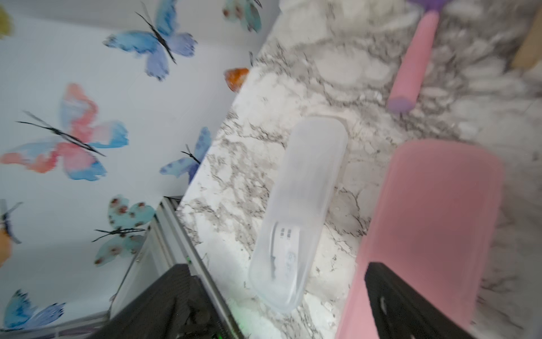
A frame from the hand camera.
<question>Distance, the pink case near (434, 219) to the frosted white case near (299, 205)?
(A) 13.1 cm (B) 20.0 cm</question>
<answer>A</answer>
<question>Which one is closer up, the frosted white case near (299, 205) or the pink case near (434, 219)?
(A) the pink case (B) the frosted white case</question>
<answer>A</answer>
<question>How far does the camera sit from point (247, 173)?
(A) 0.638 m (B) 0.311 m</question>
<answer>B</answer>
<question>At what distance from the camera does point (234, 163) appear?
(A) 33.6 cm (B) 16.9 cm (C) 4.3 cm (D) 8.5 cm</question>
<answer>A</answer>
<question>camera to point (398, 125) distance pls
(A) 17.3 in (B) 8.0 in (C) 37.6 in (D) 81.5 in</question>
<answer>B</answer>
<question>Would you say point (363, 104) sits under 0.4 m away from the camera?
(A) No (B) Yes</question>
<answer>B</answer>
